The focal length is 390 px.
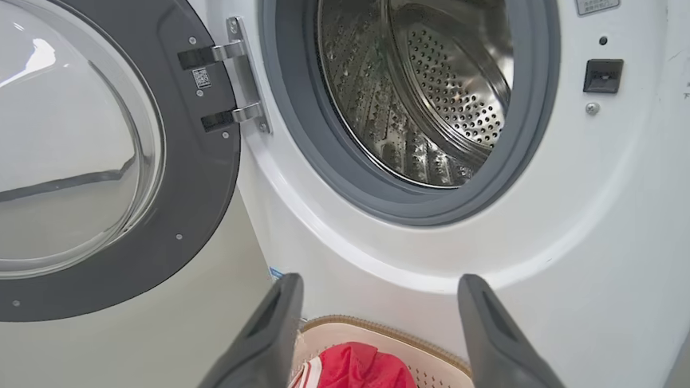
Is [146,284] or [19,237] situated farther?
[146,284]

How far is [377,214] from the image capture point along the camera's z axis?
1.456 feet

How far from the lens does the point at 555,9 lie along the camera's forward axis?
246 millimetres

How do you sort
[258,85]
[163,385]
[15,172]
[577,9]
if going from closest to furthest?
[577,9] < [15,172] < [258,85] < [163,385]

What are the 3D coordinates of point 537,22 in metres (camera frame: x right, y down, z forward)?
(0.127, -0.113, 0.256)

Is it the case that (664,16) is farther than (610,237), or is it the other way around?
(610,237)

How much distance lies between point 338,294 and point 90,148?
0.339 meters

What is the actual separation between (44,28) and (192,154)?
0.569 feet

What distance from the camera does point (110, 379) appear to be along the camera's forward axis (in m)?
0.647

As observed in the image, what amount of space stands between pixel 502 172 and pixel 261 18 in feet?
0.957

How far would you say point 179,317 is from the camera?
764mm

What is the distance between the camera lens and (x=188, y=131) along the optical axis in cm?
45.8

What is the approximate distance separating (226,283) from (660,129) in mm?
794

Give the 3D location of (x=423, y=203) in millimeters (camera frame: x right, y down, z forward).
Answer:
(79, 10, 392)

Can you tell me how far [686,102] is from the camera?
0.206m

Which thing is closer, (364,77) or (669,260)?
(669,260)

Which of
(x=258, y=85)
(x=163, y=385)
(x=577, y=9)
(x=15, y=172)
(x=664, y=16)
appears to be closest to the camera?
(x=664, y=16)

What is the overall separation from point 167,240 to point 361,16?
1.428ft

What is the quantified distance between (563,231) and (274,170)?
0.358 metres

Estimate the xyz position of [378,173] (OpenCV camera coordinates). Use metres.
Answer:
(0.043, -0.025, 0.491)

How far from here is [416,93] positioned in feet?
2.271

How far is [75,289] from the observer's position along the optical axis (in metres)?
0.466

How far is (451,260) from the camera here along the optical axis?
15.63 inches
